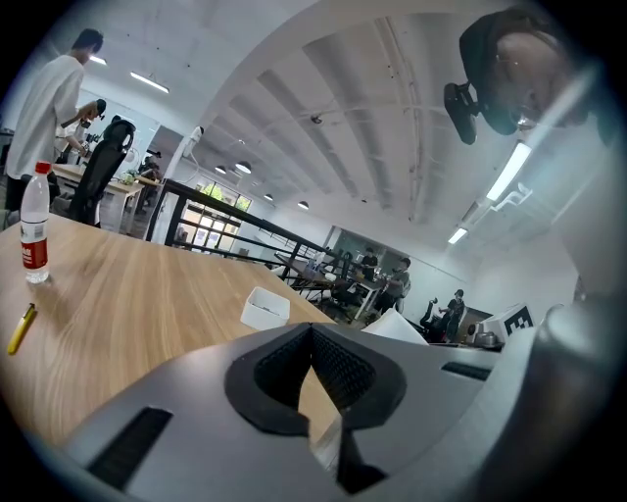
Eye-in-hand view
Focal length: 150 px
Check whether the distance from the camera to the tissue block seen at [397, 327] is below 0.4 m.
Yes
Estimate how far from the lens the spot at [225, 181] is. Measure in meters.
5.37 m
How far away from the viewer does the spot at [417, 184] sit in meters?
2.81 m
Range to the spot at [418, 147] in meters?
1.87 m
Could you check if the spot at [378, 190] is closer to the camera than 2 m?
No
Let me check the distance from the tissue block seen at [397, 327] to the spot at [418, 147]. Measure in meters.
3.08 m
Of the spot at [259, 163] and the spot at [348, 129], which sits deeper in the scene?
The spot at [259, 163]
